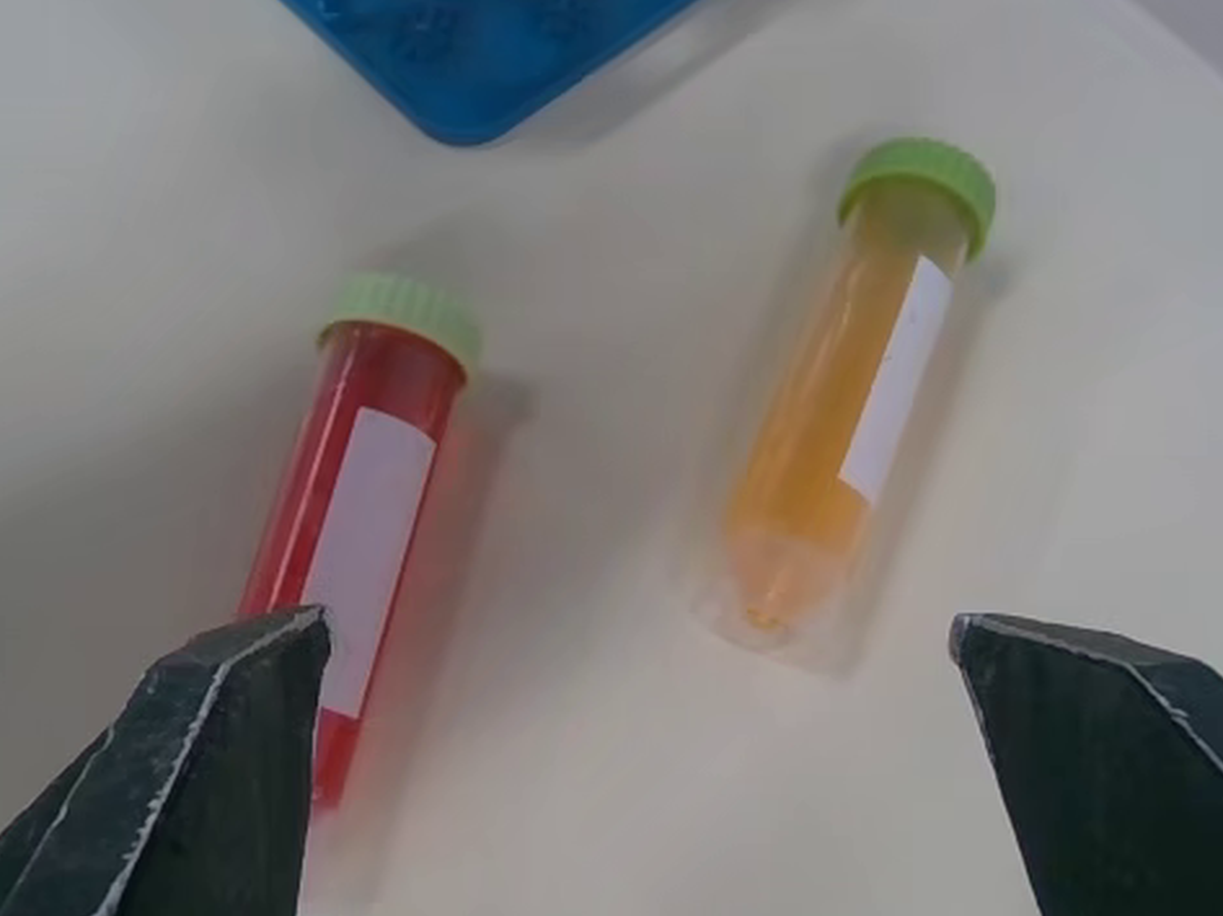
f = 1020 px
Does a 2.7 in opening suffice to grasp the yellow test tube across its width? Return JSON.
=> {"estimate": true}
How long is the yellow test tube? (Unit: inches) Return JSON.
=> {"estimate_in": 5}
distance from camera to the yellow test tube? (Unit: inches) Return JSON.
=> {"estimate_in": 9}
